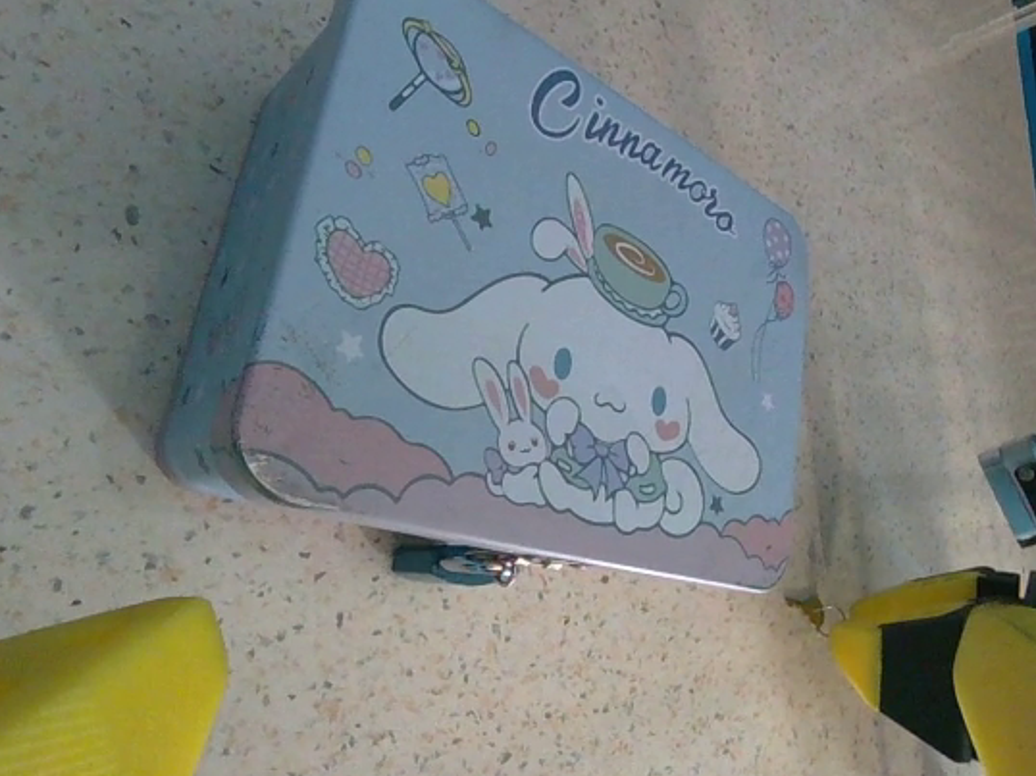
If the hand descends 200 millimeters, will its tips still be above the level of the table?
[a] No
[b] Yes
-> [a] No
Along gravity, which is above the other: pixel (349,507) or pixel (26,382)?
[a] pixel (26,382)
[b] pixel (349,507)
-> [b] pixel (349,507)
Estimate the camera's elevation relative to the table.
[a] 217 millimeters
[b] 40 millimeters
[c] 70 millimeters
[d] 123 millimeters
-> [a] 217 millimeters
